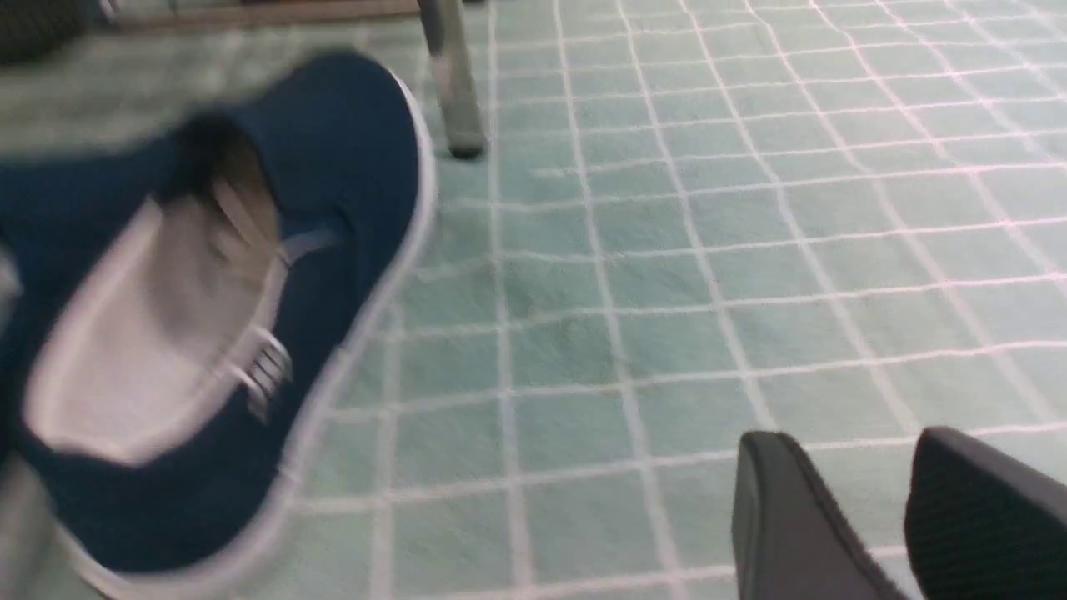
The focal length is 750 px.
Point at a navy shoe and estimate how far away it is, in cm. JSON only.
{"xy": [202, 351], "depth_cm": 33.0}
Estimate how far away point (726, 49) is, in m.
0.568
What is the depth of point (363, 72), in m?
0.374
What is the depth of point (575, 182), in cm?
44.6
